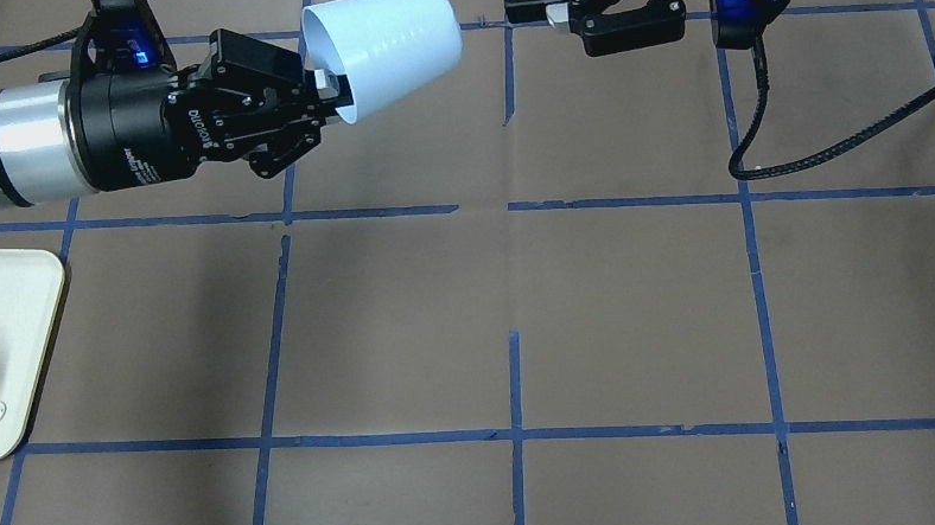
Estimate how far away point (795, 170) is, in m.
0.878
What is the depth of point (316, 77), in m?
0.536
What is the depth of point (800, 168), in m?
0.876
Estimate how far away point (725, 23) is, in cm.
54.1
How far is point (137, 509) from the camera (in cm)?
77.4
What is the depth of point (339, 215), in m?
0.894
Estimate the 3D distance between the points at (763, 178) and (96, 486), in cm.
72.9
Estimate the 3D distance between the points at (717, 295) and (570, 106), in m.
0.269
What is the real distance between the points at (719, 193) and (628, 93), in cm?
15.7
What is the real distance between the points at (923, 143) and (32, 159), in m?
0.836
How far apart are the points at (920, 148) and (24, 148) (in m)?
0.834
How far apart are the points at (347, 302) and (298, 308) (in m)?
0.050
